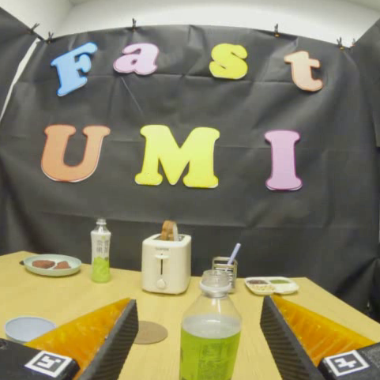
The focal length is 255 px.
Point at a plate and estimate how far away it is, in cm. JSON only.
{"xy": [52, 268], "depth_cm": 66.7}
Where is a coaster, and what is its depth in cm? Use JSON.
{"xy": [150, 332], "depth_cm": 40.6}
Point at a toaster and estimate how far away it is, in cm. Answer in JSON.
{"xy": [166, 263], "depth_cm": 64.4}
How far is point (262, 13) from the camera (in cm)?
107.3
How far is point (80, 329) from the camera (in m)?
0.096
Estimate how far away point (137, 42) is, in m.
1.062
